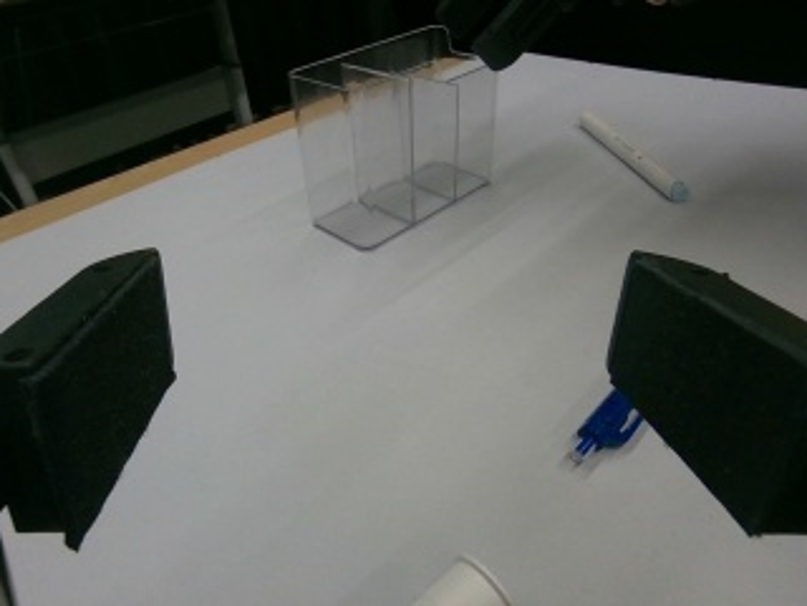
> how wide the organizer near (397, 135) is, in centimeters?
Best guess: 12.7 centimeters.
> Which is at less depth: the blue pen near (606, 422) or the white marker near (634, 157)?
It's the blue pen.
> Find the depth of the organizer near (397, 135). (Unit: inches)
Roughly 12.5 inches.
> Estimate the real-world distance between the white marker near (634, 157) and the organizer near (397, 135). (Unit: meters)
They're about 0.189 meters apart.
